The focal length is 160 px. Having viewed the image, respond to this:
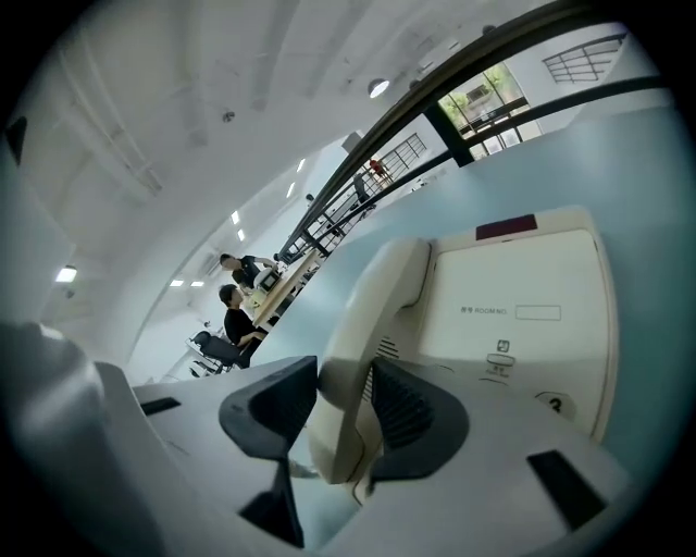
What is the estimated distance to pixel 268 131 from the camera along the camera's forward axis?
259.4cm

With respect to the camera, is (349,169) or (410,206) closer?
(410,206)

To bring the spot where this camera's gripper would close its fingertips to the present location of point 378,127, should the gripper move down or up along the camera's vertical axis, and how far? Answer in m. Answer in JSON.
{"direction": "up", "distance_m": 0.587}

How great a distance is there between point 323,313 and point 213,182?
349.4cm

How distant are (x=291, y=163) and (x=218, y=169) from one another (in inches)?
60.11

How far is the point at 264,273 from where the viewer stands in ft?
5.985

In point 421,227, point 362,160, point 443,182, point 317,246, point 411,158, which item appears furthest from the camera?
point 411,158

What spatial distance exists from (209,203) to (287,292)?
2.619 metres

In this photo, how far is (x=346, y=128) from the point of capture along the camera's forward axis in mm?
3732

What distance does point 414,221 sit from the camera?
1.211 ft

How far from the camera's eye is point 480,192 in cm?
24.0

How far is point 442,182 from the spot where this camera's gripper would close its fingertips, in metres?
0.516

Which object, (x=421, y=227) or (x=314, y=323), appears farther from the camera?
(x=314, y=323)

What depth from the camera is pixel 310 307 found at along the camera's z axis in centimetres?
49.2

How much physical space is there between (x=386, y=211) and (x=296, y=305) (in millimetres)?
508

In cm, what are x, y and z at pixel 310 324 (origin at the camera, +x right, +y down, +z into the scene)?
(-9.7, 12.7, 41.0)

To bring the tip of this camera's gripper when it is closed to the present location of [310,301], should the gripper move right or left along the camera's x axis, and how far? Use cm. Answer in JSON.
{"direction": "left", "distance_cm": 11.5}

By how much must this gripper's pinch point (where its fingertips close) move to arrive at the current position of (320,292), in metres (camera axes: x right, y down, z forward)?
(-0.082, 0.000, 0.415)

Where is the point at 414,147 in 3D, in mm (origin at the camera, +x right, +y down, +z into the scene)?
(2672, -5120, 5289)

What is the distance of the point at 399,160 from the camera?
190.95 inches

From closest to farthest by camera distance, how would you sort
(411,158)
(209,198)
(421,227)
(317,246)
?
(421,227) → (317,246) → (209,198) → (411,158)

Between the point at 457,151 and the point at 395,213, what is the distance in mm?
319

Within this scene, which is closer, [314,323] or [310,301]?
[314,323]

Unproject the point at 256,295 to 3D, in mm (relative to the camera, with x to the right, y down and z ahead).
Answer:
(-946, 202, 1559)

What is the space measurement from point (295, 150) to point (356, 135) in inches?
94.07

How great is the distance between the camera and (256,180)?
8.909ft

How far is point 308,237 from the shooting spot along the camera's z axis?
1.577m
